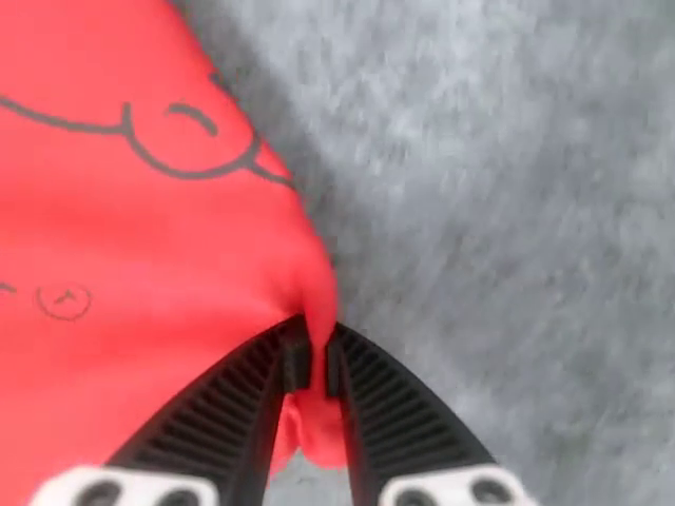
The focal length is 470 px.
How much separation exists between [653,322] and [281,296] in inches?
4.36

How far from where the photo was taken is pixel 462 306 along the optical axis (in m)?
0.139

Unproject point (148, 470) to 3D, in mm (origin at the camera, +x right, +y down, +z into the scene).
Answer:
(-31, 34, 75)

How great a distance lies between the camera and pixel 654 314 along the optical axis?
0.142m

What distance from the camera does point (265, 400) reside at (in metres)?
0.099

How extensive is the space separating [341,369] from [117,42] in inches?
3.65

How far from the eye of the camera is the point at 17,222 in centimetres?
12.0

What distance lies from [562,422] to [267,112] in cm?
12.8

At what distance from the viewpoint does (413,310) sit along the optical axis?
13.8 centimetres

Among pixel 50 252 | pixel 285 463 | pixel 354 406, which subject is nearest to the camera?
pixel 354 406

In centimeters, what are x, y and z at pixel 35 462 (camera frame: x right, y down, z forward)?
(-8.8, 5.9, 13.4)

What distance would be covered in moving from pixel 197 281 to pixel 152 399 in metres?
0.037

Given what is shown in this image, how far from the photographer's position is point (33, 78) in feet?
0.371

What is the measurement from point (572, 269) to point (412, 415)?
75 mm

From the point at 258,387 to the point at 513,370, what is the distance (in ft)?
0.264

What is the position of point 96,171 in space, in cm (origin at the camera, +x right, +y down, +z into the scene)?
(-6.2, -2.0, 11.9)

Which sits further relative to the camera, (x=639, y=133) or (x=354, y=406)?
(x=639, y=133)

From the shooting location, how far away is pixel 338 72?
4.87 inches

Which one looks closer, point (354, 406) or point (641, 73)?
point (354, 406)

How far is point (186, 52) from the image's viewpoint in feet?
0.373

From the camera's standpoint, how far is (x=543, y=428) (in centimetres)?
14.9

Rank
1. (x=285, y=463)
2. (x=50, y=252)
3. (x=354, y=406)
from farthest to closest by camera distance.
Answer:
(x=285, y=463), (x=50, y=252), (x=354, y=406)

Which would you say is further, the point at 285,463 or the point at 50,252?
the point at 285,463
